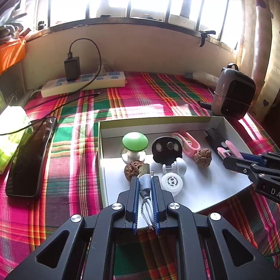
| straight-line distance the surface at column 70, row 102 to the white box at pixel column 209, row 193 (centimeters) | 34.0 |
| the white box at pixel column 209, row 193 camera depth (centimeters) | 15.4 |
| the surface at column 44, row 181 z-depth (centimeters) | 14.4 |
